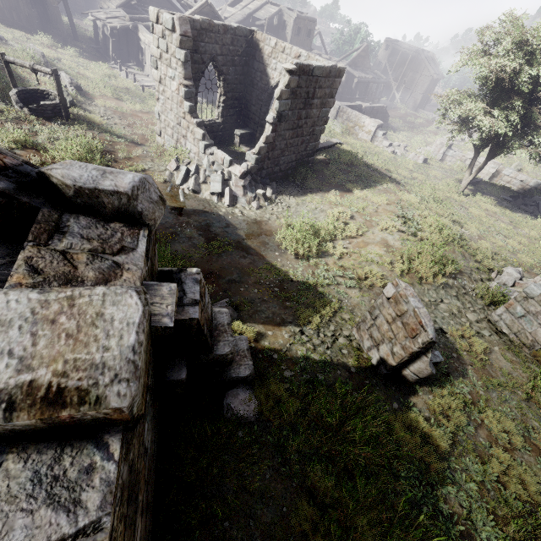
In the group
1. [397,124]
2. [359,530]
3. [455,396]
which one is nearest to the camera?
[359,530]

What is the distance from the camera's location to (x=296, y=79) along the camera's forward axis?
1042 cm

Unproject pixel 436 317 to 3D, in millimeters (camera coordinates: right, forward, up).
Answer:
(4675, 7613, -1320)

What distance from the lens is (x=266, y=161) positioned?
12312mm

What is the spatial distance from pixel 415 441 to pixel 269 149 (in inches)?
445

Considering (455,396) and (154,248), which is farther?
(455,396)

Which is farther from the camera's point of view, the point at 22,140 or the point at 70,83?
the point at 70,83

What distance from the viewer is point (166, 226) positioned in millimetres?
8859

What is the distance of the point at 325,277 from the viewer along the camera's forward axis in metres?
8.59

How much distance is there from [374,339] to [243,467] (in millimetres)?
3677

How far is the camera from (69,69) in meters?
19.4

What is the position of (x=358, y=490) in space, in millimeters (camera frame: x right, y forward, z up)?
(1192, 3650, -2972)

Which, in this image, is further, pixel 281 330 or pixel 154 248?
pixel 281 330

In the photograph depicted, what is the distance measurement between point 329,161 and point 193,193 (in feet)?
30.0

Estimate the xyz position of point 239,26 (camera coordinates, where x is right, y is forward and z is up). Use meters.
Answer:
(-1.52, 13.33, 12.02)

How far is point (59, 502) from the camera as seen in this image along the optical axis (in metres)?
1.08

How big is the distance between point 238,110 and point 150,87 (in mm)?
12231

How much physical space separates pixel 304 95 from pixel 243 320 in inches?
402

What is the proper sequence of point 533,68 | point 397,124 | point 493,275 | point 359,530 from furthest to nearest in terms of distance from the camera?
1. point 397,124
2. point 533,68
3. point 493,275
4. point 359,530

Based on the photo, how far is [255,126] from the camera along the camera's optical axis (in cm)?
1659

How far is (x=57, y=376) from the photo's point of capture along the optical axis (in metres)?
1.13

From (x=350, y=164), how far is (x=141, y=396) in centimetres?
1765

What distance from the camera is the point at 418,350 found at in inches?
196
